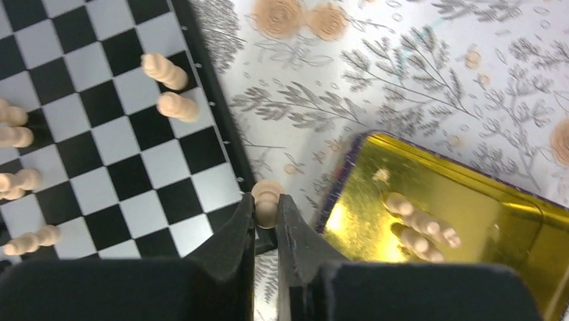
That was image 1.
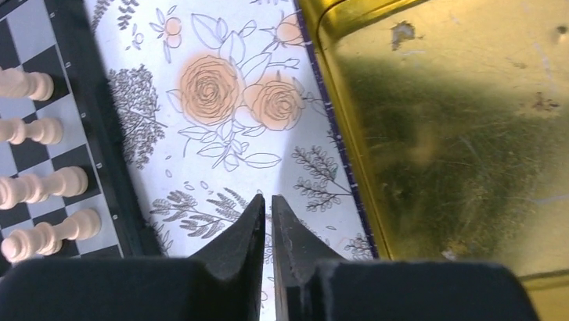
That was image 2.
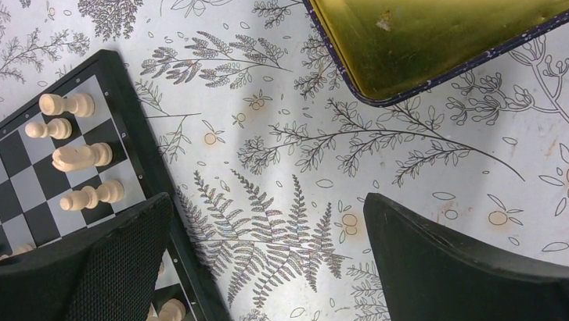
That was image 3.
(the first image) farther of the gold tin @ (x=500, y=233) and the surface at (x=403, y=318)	the gold tin @ (x=500, y=233)
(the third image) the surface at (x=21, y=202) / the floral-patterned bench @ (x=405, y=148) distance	304 mm
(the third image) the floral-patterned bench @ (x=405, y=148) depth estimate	194 mm
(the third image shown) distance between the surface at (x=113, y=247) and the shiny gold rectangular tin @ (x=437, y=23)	180 mm
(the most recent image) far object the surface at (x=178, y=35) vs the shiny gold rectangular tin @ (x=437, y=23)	the surface at (x=178, y=35)
